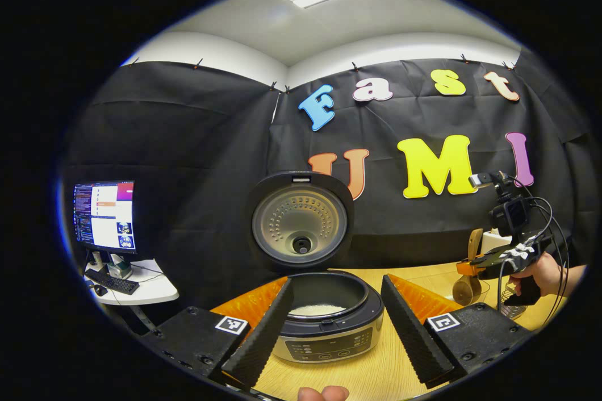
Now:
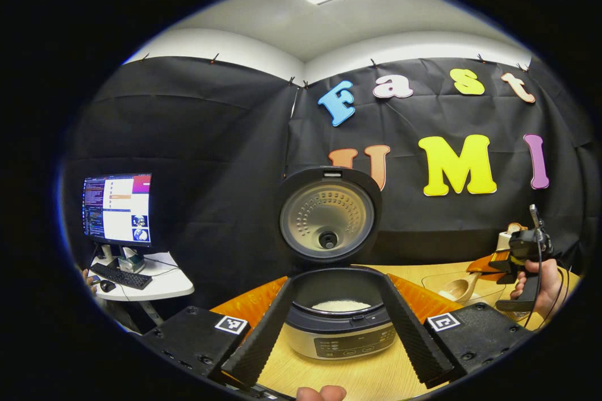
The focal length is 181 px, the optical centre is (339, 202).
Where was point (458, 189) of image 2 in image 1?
[438, 191]
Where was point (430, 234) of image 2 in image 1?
[411, 236]
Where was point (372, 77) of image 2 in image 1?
[352, 81]
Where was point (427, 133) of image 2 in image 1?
[406, 135]
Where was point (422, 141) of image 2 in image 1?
[401, 143]
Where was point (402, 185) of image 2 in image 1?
[382, 188]
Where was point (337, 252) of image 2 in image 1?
[311, 257]
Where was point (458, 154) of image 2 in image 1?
[438, 155]
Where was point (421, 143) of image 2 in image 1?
[400, 145]
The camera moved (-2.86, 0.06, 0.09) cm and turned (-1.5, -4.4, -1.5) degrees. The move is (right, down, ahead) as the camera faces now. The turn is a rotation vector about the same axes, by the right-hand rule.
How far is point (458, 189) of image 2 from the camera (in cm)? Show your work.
Match in image 1: (438, 191)
Lens distortion: too large to triangulate
Estimated depth ~ 60.8 cm
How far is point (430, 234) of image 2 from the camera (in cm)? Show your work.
Match in image 1: (411, 236)
Lens distortion: too large to triangulate
Estimated depth ~ 65.9 cm
